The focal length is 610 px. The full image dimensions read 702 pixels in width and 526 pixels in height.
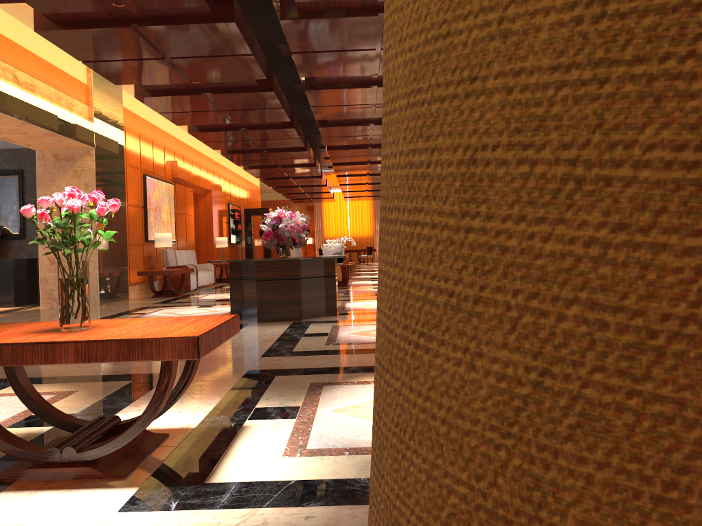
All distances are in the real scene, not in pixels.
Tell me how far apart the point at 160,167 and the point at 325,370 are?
11.2 metres

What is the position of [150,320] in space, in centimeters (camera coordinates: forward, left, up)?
(278, 91, -26)

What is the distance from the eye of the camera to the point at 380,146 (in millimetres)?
15019

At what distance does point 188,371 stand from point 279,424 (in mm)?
531

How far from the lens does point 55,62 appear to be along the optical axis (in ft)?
30.8

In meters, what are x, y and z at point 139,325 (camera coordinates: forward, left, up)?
(2.61, 0.90, -0.26)

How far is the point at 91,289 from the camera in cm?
1056

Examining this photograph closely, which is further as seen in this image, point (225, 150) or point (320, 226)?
point (320, 226)

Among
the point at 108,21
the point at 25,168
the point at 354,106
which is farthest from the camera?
the point at 25,168

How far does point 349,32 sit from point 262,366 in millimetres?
4177

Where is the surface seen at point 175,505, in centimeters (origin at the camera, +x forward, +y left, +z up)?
(205, 58, -80)

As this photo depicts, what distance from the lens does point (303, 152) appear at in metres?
15.1

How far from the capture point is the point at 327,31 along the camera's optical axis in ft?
22.2

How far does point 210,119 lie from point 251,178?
602 inches

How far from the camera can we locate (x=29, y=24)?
27.9ft

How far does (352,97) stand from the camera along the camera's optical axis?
32.2 feet

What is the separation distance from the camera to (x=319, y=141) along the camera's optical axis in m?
18.7

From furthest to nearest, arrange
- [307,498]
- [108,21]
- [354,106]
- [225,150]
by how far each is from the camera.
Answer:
[225,150], [354,106], [108,21], [307,498]

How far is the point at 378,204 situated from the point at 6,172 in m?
24.4

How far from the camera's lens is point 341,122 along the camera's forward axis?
12.1 metres

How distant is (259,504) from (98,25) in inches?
237

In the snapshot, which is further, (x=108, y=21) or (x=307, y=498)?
(x=108, y=21)

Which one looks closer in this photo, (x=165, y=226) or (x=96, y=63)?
(x=96, y=63)
